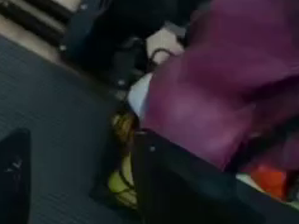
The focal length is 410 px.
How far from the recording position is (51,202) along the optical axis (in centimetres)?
51.8

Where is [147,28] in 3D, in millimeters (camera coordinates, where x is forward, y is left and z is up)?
(604, 4, 121)

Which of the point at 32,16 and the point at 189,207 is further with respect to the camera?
the point at 32,16

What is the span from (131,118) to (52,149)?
0.121 meters

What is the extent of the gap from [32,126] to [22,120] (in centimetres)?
1.6

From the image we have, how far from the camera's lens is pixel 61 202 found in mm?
527

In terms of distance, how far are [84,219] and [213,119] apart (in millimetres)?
306

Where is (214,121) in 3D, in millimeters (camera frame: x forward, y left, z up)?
(290, -41, -6)

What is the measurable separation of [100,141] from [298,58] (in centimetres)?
38.3

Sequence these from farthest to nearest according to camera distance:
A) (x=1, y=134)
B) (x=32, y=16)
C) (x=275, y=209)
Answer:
1. (x=32, y=16)
2. (x=1, y=134)
3. (x=275, y=209)

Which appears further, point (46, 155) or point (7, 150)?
point (46, 155)

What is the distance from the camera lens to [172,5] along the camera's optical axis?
0.575 metres

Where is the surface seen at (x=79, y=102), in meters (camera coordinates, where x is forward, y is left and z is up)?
(0.617, 0.107, 0.015)

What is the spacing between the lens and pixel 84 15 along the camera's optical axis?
2.179 feet

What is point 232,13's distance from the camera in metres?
0.261

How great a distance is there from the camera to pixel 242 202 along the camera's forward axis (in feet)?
0.242

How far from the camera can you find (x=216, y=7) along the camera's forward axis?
0.265m

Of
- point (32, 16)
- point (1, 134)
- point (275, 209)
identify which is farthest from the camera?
point (32, 16)

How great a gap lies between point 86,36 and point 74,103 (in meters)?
0.112

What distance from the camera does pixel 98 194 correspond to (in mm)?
564

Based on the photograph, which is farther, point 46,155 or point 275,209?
point 46,155

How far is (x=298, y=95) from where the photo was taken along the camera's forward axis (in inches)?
10.52

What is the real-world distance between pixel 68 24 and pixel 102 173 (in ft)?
0.807
